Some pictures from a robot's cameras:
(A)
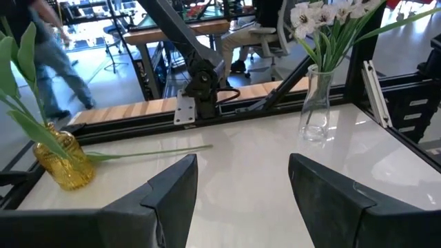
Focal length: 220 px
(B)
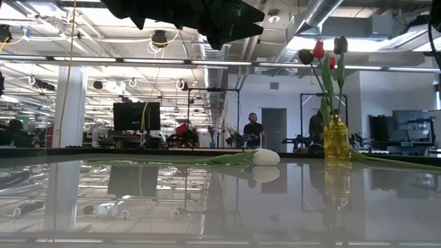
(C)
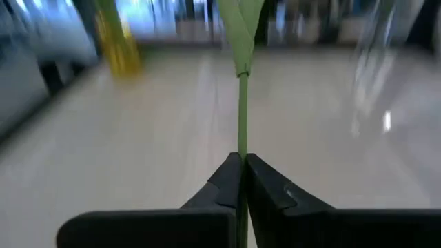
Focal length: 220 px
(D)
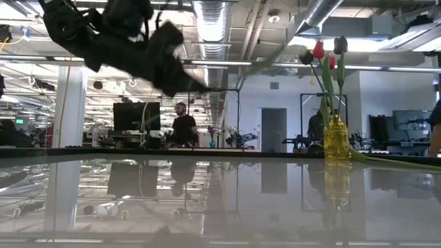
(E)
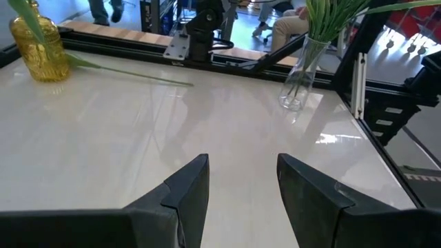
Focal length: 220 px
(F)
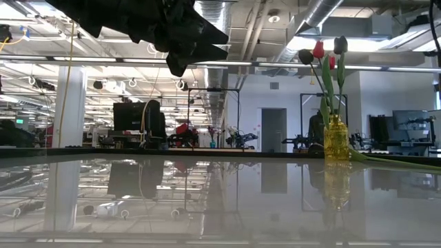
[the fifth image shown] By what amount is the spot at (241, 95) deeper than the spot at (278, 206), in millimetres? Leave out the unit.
188
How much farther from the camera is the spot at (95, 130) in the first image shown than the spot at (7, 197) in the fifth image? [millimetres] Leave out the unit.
305
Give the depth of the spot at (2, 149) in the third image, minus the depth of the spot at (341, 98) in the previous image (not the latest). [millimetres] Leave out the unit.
-261
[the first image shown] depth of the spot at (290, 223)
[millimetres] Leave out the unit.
313
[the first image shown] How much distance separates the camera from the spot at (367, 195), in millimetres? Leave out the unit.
65
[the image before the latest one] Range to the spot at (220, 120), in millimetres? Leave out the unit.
401
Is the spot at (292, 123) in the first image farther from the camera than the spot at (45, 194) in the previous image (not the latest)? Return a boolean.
True
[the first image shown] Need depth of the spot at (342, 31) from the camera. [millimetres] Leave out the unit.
317
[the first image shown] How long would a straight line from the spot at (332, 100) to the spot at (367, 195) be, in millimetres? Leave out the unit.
539
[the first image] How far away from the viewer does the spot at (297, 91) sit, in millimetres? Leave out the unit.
568
